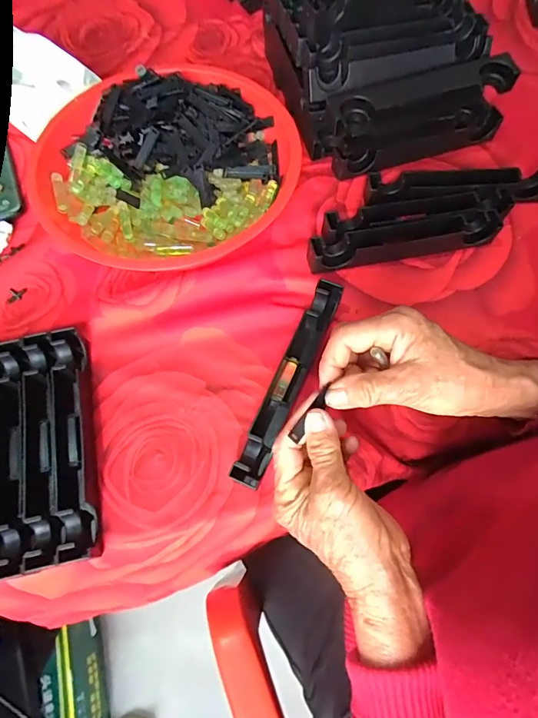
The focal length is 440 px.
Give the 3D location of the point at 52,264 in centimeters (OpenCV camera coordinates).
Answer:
(-22.6, -9.8, 45.9)

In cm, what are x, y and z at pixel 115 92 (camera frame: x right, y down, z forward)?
(-15.3, -26.6, 43.9)

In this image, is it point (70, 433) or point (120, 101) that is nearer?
point (70, 433)

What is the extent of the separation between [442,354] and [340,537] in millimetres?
126

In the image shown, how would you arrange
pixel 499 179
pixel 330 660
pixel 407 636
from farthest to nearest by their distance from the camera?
pixel 499 179 > pixel 330 660 > pixel 407 636

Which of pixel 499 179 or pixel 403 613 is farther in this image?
pixel 499 179

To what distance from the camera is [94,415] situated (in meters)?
0.40

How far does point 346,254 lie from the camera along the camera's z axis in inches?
16.74

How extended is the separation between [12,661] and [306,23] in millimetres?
943

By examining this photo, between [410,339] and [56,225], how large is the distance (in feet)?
1.03

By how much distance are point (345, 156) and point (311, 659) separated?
510mm

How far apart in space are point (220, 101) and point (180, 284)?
0.20 m

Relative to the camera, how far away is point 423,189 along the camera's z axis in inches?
18.03

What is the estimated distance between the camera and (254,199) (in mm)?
451

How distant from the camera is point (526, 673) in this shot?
174mm

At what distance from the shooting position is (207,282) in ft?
1.43

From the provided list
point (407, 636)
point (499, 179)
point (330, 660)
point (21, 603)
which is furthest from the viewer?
point (499, 179)

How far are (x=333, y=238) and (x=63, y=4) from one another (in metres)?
0.57

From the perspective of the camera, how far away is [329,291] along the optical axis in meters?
0.41

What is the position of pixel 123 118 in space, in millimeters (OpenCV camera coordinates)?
(-145, -239, 438)

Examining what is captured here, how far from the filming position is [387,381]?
277mm

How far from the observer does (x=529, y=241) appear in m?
0.47
